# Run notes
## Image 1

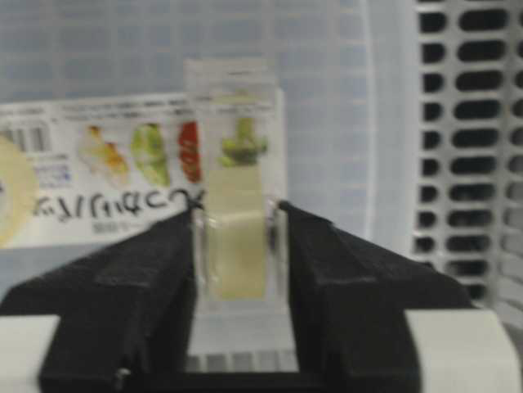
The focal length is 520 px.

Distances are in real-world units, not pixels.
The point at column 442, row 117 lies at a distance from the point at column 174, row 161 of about 15 centimetres.
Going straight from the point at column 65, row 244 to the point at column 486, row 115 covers 21 centimetres.
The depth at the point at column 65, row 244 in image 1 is 19 centimetres.
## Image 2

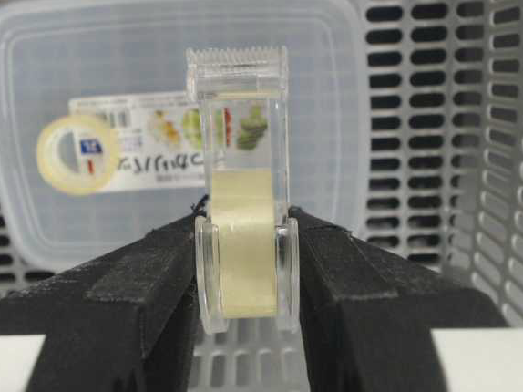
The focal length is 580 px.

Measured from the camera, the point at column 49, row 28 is 31 centimetres away.
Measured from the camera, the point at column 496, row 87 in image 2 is 37 centimetres away.
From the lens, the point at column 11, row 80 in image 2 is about 31 centimetres away.
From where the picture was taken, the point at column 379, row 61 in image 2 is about 39 centimetres away.
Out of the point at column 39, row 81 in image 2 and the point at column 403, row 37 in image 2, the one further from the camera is the point at column 403, row 37 in image 2.
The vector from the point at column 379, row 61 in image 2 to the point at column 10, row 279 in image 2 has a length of 30 centimetres.
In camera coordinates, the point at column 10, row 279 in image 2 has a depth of 41 centimetres.
